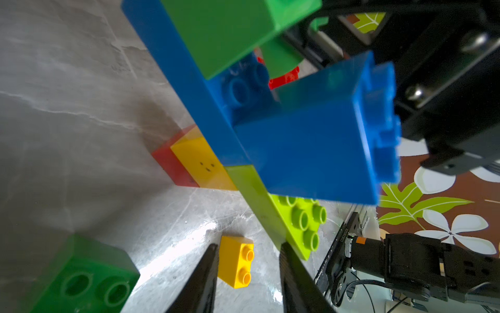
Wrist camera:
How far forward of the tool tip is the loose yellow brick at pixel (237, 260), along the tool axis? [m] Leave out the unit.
0.031
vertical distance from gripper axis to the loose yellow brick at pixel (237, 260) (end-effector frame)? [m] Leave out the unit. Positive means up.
-0.052
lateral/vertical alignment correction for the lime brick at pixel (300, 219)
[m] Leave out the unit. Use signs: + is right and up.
(0.025, 0.024)
